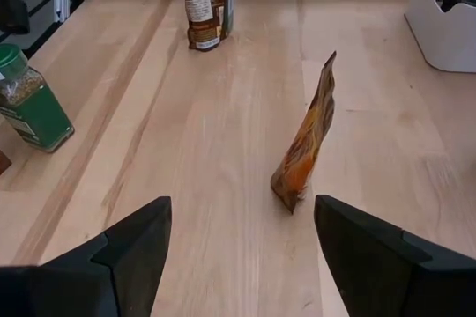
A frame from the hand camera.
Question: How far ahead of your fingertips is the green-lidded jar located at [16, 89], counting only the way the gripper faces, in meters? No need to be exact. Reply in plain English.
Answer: Along where the gripper points, the separation between its tips and the green-lidded jar located at [16, 89] is 0.17 m.

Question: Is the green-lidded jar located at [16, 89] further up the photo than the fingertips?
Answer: Yes.

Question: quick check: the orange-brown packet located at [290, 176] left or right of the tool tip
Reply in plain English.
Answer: Horizontally, the orange-brown packet located at [290, 176] is offset from the gripper to the right.

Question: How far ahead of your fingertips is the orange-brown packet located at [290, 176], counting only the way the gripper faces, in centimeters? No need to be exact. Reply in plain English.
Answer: Looking down the gripper's axis, the fingertips are behind the orange-brown packet located at [290, 176] by 11 cm.

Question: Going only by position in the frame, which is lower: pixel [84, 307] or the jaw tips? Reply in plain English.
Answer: Pixel [84, 307] is lower in the frame.

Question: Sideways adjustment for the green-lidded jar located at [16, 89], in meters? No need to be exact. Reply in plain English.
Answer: The TCP must translate sideways to align with the green-lidded jar located at [16, 89], by 0.19 m to the left.

